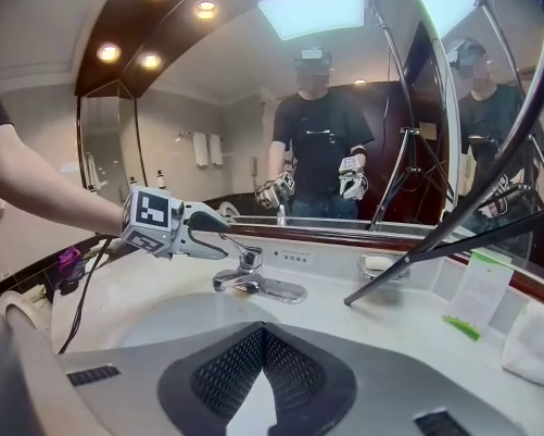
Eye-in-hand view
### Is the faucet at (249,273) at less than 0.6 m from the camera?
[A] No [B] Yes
B

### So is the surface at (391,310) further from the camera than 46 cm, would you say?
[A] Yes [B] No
B

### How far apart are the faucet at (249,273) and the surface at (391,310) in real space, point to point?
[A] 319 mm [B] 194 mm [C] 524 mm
A

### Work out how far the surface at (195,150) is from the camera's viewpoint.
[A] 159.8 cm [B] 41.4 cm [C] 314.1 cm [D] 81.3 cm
A

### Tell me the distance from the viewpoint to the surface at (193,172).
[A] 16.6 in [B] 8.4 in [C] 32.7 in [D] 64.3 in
D

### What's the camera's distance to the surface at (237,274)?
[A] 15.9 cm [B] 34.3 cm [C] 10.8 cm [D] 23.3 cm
B

